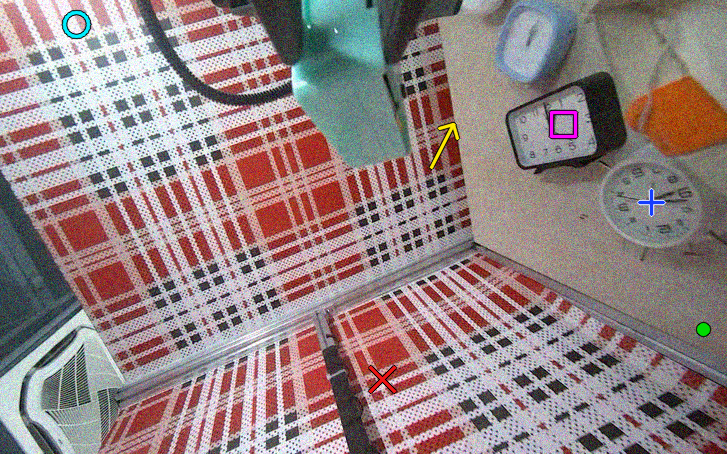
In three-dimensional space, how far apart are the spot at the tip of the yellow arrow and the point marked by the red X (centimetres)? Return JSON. {"result_cm": 59.7}
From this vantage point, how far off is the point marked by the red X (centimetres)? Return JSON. {"result_cm": 57.4}
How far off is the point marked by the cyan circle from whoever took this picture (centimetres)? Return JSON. {"result_cm": 52.3}
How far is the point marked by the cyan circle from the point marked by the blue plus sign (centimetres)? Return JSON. {"result_cm": 93.0}
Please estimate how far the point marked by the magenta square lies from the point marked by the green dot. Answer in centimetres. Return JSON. {"result_cm": 29.4}
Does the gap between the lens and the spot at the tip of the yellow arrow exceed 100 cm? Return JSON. {"result": false}
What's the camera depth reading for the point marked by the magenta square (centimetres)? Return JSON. {"result_cm": 45.3}
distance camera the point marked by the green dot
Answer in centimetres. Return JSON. {"result_cm": 41.2}
